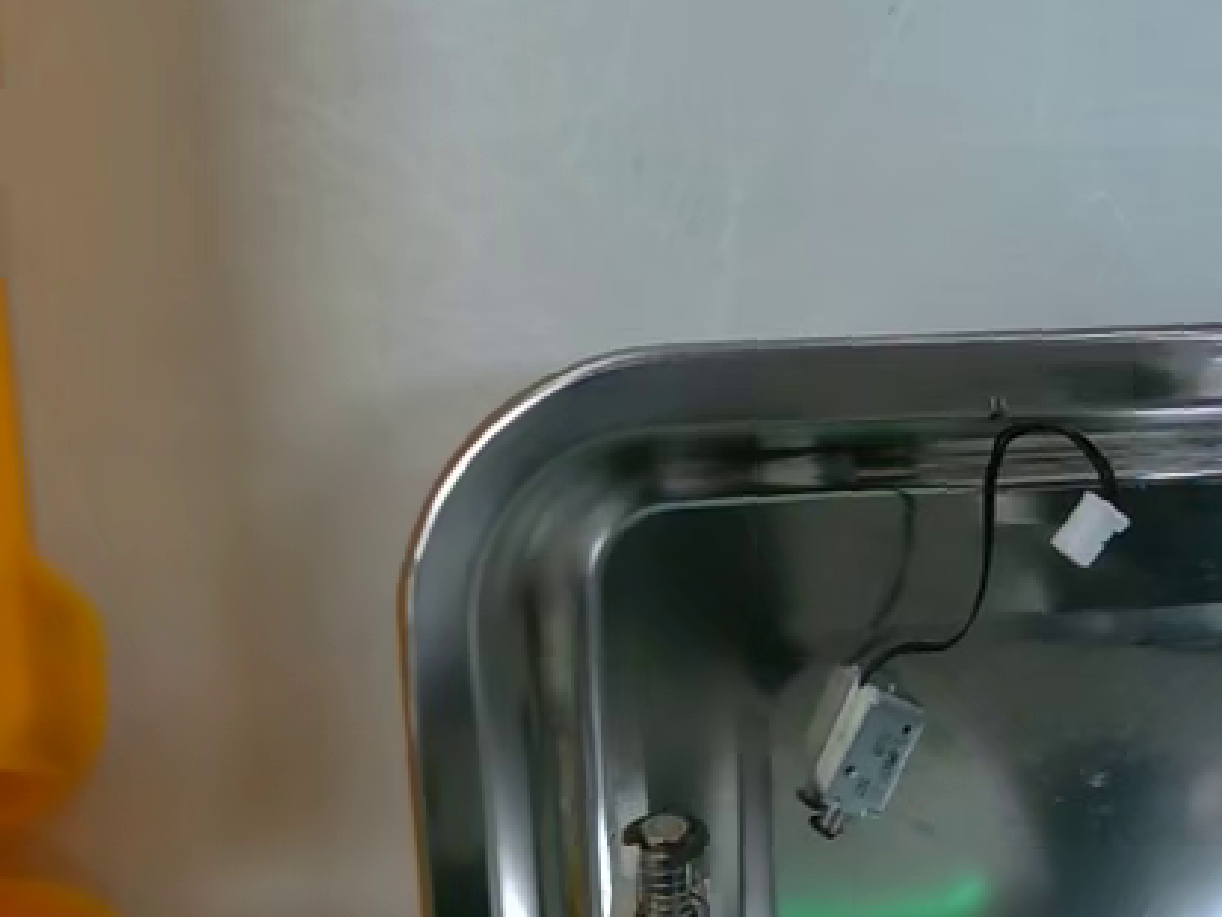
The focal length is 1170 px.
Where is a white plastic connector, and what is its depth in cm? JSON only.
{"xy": [1093, 522], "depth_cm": 20.2}
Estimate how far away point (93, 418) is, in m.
0.19
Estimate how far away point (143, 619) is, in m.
0.19
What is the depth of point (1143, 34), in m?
0.19
